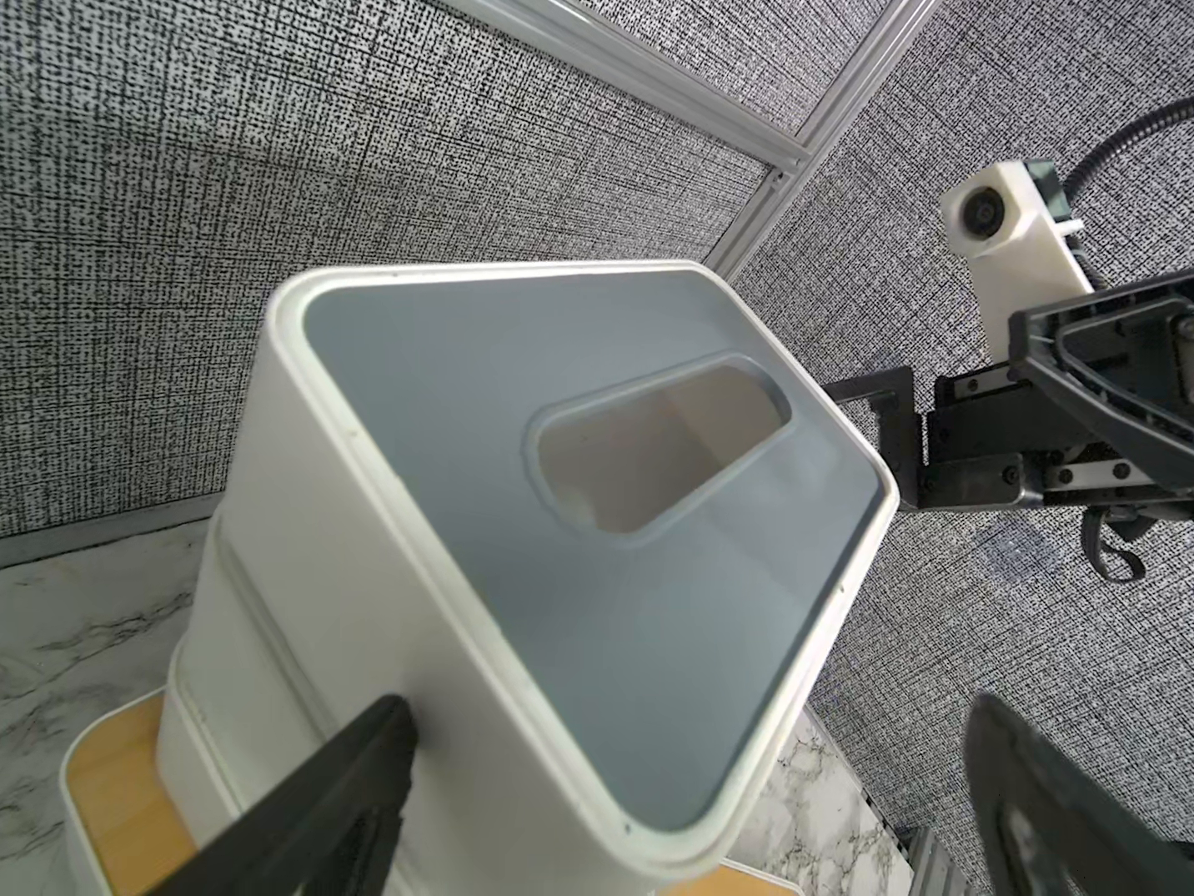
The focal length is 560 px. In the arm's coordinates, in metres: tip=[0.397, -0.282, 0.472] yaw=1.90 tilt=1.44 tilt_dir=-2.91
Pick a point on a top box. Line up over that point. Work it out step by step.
Top box: pixel (552, 546)
Where the gripper would land: (663, 733)
Offset right in the image ≈ -0.026 m
Offset up in the image ≈ 0.025 m
Image right, in the arm's axes = (cos(yaw), sin(yaw)) = (cos(1.90), sin(1.90)) = (-0.323, 0.946)
Image up, in the arm's axes = (-sin(yaw), cos(yaw)) = (-0.946, -0.323)
Move = offset right · image right + offset up · image up = -0.026 · (-0.323, 0.946) + 0.025 · (-0.946, -0.323) = (-0.015, -0.033) m
New position = tip + move = (0.397, -0.282) + (-0.015, -0.033) = (0.382, -0.315) m
Distance to move = √((-0.015)² + (-0.033)²) = 0.036 m
Lined up before the move (within 0.02 m)? 0.036 ≥ 0.02, so no
